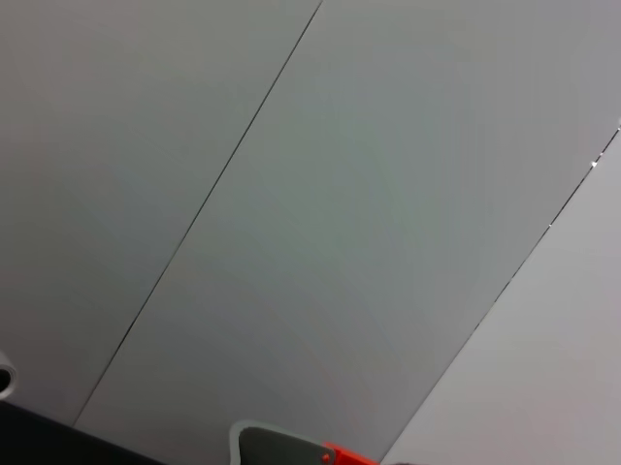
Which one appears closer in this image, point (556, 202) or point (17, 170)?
point (17, 170)

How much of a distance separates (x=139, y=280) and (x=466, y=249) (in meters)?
0.40

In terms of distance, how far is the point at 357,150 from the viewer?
0.68m

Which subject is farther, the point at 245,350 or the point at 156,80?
the point at 245,350

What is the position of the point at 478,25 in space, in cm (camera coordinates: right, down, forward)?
(18.1, -23.4, 66.4)

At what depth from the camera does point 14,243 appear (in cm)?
63.9

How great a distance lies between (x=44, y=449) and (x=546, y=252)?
639mm

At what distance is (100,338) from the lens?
2.276 ft

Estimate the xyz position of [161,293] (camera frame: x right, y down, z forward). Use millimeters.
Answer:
(-182, 70, 691)

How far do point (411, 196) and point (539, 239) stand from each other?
189 mm

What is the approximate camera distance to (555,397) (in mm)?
634

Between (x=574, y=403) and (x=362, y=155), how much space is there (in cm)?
34.9

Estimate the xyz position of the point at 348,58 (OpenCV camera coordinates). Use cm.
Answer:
(3.5, -19.3, 64.7)

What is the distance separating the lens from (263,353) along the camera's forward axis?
2.438 ft

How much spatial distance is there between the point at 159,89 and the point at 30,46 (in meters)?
0.13

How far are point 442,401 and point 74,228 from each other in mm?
507

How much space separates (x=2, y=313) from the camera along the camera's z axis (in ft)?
2.17

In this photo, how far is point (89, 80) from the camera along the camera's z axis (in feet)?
1.98

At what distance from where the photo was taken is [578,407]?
602mm

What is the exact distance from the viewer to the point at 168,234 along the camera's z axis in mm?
670

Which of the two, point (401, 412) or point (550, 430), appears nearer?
point (550, 430)
